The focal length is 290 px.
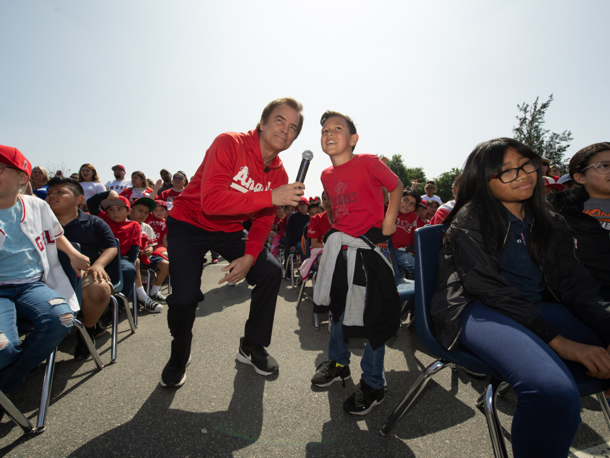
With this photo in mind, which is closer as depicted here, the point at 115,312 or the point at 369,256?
the point at 369,256

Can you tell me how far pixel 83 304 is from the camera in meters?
2.59

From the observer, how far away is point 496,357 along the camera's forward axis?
126cm

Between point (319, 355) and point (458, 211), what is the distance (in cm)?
189

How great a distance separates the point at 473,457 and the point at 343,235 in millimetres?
1480

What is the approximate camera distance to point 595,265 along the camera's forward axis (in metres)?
2.16

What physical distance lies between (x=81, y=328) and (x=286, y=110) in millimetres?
2342

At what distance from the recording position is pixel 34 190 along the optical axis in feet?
15.6

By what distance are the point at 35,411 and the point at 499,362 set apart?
2.85m

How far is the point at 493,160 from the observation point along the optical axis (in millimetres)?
1698

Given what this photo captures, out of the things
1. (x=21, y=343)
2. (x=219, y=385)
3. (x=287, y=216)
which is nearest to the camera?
(x=21, y=343)

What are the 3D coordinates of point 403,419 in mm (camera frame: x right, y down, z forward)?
(656, 1269, 1953)

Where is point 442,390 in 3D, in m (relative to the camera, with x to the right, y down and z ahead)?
(1.08, 1.27, 2.30)

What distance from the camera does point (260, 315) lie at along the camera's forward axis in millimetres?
2452

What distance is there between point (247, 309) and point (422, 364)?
2371 mm

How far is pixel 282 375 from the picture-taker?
8.12 ft

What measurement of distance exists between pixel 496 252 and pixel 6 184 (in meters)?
3.17

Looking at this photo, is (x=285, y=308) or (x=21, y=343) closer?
(x=21, y=343)

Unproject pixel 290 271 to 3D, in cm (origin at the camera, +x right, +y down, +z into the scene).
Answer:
(-35, 100, 684)

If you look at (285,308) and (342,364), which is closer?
(342,364)

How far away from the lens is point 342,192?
2.18 meters

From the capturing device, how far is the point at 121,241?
3914mm

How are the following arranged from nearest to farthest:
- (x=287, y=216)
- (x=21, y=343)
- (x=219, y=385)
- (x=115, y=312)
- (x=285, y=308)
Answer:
(x=21, y=343) < (x=219, y=385) < (x=115, y=312) < (x=285, y=308) < (x=287, y=216)
